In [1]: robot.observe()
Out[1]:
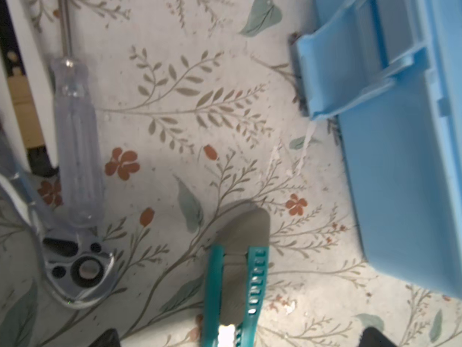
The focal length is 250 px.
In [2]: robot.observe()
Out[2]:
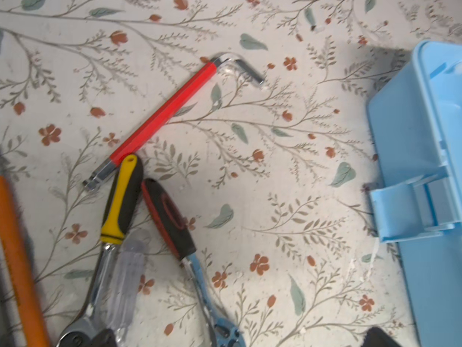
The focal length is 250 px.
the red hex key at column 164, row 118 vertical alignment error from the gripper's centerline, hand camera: Up: 4.9 cm
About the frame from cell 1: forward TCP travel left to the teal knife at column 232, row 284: 3.8 cm
